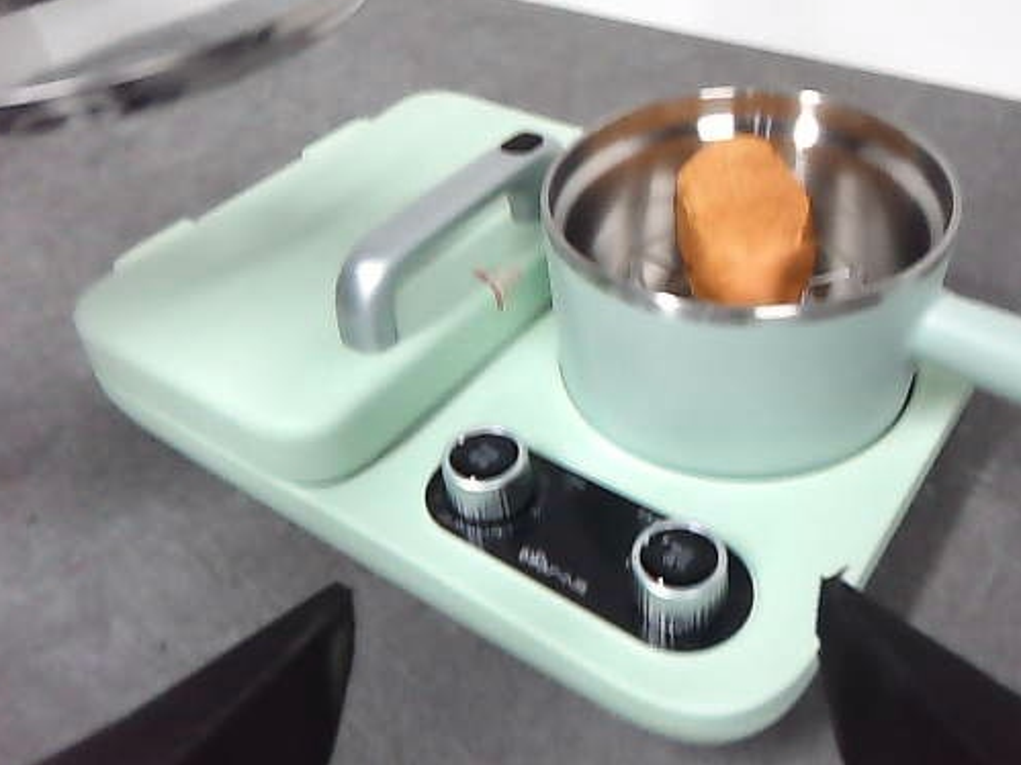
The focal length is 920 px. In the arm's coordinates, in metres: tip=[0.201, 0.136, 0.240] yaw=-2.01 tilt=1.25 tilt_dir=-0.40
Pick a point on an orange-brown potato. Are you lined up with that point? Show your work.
Orange-brown potato: pixel (743, 219)
Where the gripper would land, going straight down: below the image
Gap right in the image ≈ 0.052 m
Gap up in the image ≈ 0.234 m
Image right, in the arm's axes = (cos(yaw), sin(yaw)) = (cos(-2.01), sin(-2.01)) = (-0.425, -0.905)
Image up, in the arm's axes = (-sin(yaw), cos(yaw)) = (0.905, -0.425)
Move = gap right × image right + gap up × image up = 0.052 × (-0.425, -0.905) + 0.234 × (0.905, -0.425) = (0.190, -0.147) m
Goal = tip + move = (0.201, 0.136) + (0.190, -0.147) = (0.391, -0.011) m
Length of the move = √(0.190² + (-0.147)²) = 0.240 m
Lined up (within 0.02 m)? 0.240 ≥ 0.02, so no
